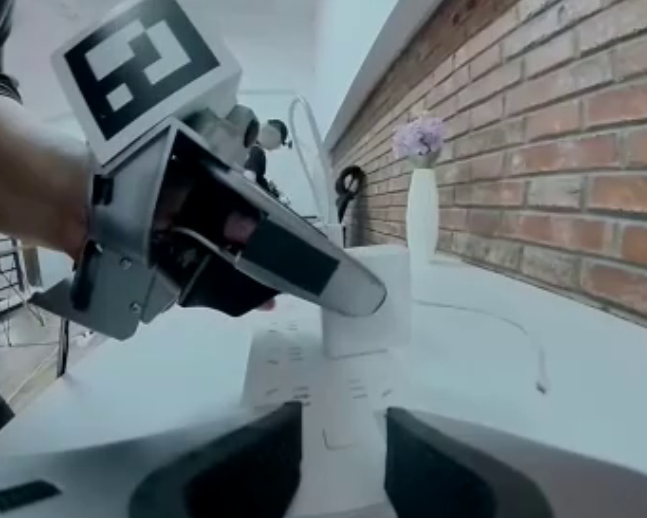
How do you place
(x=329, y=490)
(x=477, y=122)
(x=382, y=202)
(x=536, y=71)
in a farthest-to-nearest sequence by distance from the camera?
(x=382, y=202), (x=477, y=122), (x=536, y=71), (x=329, y=490)

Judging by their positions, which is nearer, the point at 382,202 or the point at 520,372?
the point at 520,372

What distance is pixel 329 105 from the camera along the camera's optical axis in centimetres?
186.8

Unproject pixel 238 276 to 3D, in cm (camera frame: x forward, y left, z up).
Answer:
(17.6, 5.4, -1.1)

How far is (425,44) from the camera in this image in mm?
749

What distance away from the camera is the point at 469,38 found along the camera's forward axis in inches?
21.23

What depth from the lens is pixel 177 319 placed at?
32.3cm

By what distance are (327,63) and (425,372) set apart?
88.28 inches

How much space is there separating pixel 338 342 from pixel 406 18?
0.936 metres

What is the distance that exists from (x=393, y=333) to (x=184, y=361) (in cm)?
17.7

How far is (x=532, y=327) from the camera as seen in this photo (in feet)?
0.894

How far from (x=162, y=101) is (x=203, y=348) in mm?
216

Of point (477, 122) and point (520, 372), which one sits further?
point (477, 122)

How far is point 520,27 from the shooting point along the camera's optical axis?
38.2cm

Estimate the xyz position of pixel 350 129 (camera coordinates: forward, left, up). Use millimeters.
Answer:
(1835, -173, 872)

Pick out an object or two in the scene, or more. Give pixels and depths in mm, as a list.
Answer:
- charger (378,329): 164 mm
- strip (321,403): 128 mm

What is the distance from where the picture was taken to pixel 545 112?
0.371 m

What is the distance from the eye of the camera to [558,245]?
1.210 ft
